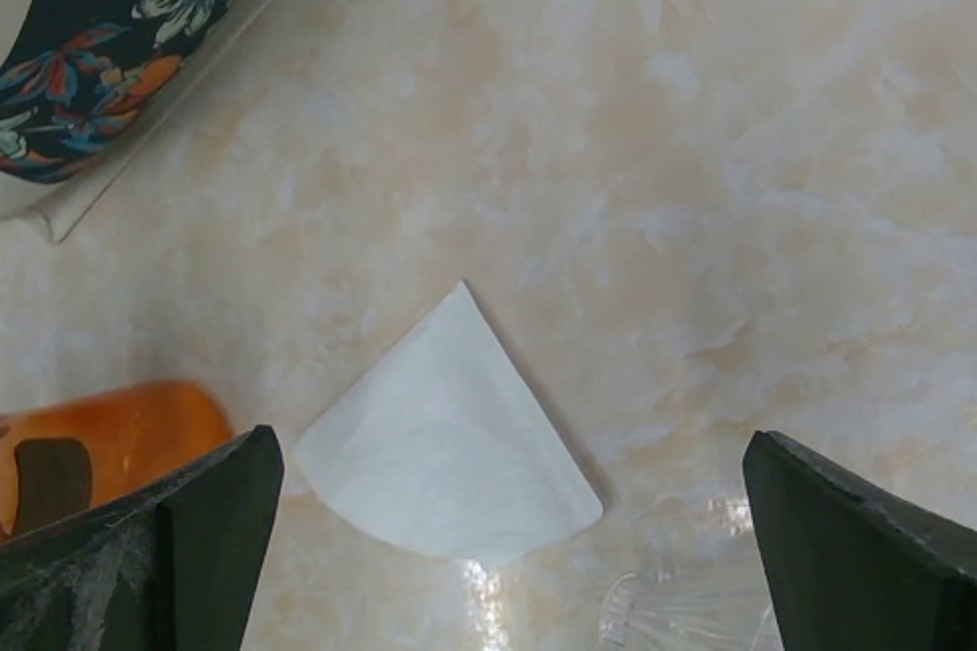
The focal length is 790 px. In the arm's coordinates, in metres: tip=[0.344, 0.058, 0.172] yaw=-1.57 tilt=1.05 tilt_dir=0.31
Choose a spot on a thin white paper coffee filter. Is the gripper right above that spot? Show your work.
Thin white paper coffee filter: pixel (437, 455)
Where the gripper would land: (714, 436)
Offset right in the image ≈ -0.119 m
Offset up in the image ≈ -0.010 m
Image right, in the arm's axes = (cos(yaw), sin(yaw)) = (cos(-1.57), sin(-1.57)) = (0.001, -1.000)
Image up, in the arm's axes = (-sin(yaw), cos(yaw)) = (1.000, 0.001)
Move = offset right × image right + offset up × image up = -0.119 × (0.001, -1.000) + (-0.010) × (1.000, 0.001) = (-0.010, 0.119) m
Target = tip + move = (0.344, 0.058) + (-0.010, 0.119) = (0.334, 0.177) m
Distance to move = √((-0.010)² + 0.119²) = 0.119 m
Lined up (within 0.02 m)? 0.119 ≥ 0.02, so no
